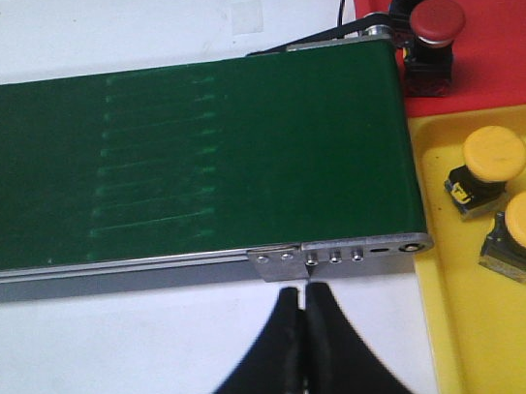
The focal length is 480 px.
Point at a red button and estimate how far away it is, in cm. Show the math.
Pixel: (437, 19)
Edge pixels: (411, 20), (464, 20)
Size in pixels = 464 - 411 = 53 px
True size ≈ 3.6 cm
Distance from the camera = focal length * true size / size in pixels = 480 * 3.6 / 53 = 32.6 cm
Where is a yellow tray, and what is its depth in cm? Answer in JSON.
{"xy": [523, 350], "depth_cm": 31.3}
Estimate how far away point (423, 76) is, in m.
0.38
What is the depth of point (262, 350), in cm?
8.3
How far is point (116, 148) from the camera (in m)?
0.33
